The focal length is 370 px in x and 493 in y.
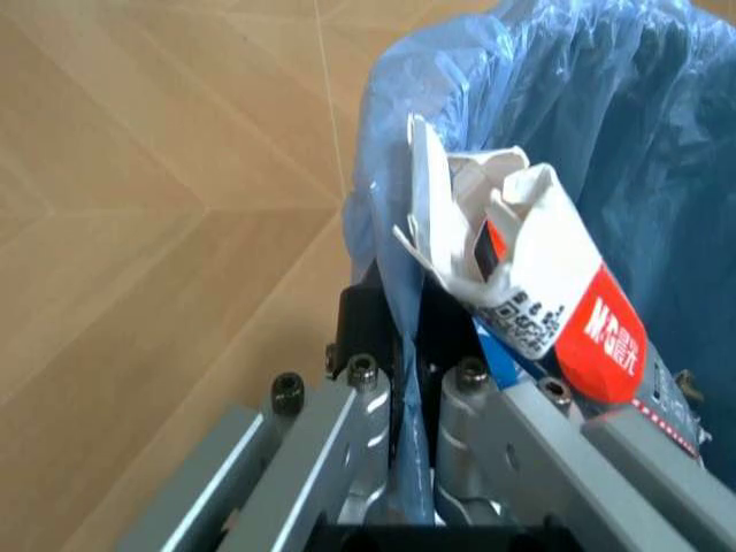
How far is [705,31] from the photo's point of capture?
167mm

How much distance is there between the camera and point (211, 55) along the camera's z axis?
2.276 feet

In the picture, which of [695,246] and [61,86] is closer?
[695,246]

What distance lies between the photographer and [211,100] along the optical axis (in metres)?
0.644

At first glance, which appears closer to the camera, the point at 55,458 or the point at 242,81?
the point at 55,458

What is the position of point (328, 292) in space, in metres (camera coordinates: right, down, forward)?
(-0.052, 0.015, 0.530)

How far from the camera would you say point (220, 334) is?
1.562 ft

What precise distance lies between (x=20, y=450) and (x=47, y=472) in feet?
0.117

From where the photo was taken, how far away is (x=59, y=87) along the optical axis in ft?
1.958

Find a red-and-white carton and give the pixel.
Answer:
(541, 299)

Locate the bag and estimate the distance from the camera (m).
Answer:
(598, 137), 0.203 m

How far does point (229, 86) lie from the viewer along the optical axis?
2.189 ft

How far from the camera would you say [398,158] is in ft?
0.443

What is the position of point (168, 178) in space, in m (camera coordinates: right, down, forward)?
(-0.298, -0.113, 0.561)

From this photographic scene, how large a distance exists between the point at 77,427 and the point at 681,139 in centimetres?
55.3

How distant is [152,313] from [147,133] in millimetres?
248

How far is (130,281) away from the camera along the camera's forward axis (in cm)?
48.4

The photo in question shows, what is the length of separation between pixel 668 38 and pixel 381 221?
0.514ft

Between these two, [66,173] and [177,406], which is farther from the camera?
[66,173]
